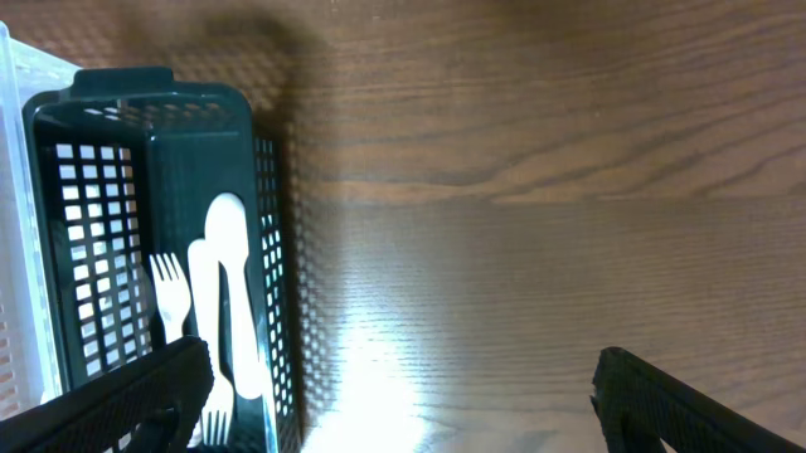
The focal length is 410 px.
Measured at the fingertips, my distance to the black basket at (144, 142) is 0.290 metres.
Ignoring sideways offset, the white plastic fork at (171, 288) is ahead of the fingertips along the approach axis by 0.186 metres.
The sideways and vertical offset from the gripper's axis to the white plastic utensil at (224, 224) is 0.129 metres left and 0.053 metres down.
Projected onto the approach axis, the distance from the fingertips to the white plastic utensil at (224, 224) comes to 0.199 metres.
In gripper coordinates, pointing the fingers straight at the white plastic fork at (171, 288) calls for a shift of 0.173 metres left and 0.100 metres down.
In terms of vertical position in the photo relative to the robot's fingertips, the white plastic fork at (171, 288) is further up.
